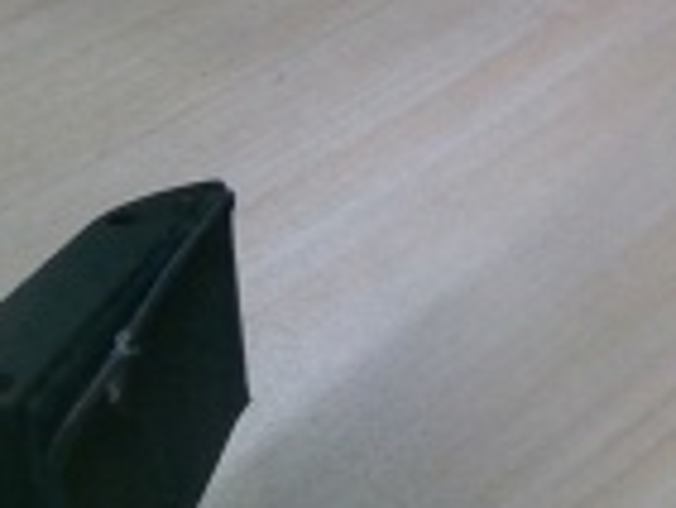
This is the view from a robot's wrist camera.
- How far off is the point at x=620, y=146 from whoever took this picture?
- Around 16.1 cm.
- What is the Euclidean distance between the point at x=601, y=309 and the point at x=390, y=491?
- They're about 4.0 cm apart.
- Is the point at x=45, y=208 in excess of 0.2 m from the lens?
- Nope
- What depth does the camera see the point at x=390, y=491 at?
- It's about 13.8 cm away.
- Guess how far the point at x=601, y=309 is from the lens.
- Approximately 14.9 cm.
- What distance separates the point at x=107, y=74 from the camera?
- Looks like 16.0 cm.
